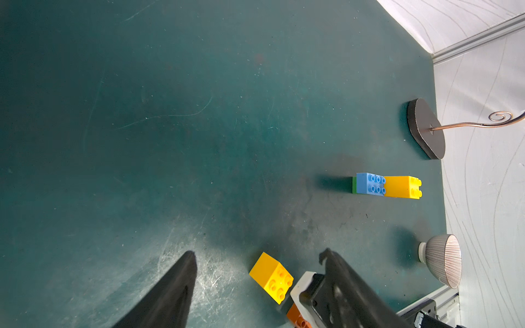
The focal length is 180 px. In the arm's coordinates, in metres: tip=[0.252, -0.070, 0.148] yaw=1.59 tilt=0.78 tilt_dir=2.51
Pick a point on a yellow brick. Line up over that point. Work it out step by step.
Yellow brick: at (270, 275)
Spot straight below the gripper: (198, 221)
Gap right in the picture ≈ 0.076 m
Gap up in the picture ≈ -0.058 m
Picture right, in the arm's axes = (cos(yaw), sin(yaw)) = (cos(1.59), sin(1.59)) = (-0.019, 1.000)
Picture up, in the arm's axes = (-sin(yaw), cos(yaw)) = (-1.000, -0.019)
Move = gap right × picture right + gap up × picture up = 0.076 × (-0.019, 1.000) + (-0.058) × (-1.000, -0.019) = (0.057, 0.077) m
New position = tip + move = (0.252, -0.070) + (0.057, 0.077) = (0.309, 0.007) m
Length of the move = √(0.057² + 0.077²) = 0.096 m
Lined up already (within 0.02 m)? 0.096 ≥ 0.02, so no
